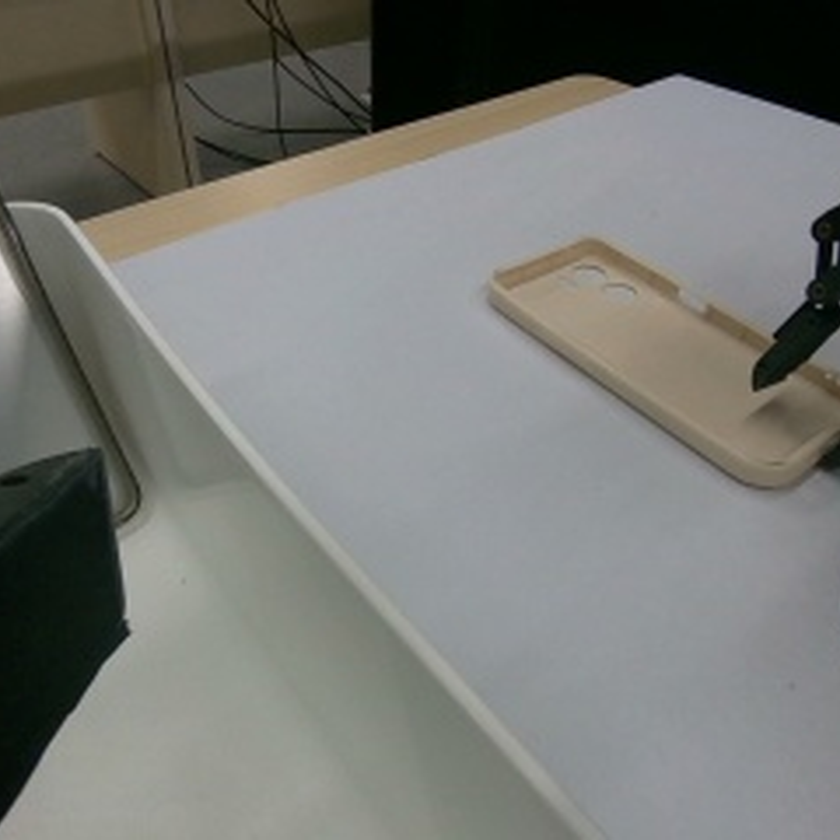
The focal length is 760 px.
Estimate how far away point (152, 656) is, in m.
0.228
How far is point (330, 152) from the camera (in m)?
0.553
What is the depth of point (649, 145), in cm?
53.0
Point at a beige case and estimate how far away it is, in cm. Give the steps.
Pixel: (663, 344)
Edges: (508, 268), (829, 448)
Span in the image = √((829 - 508)² + (448 - 268)²) = 368 px
Physical span ≈ 17.0 cm
Depth = focal length × physical span / span in the image = 760 × 17.0 / 368 = 35.1 cm
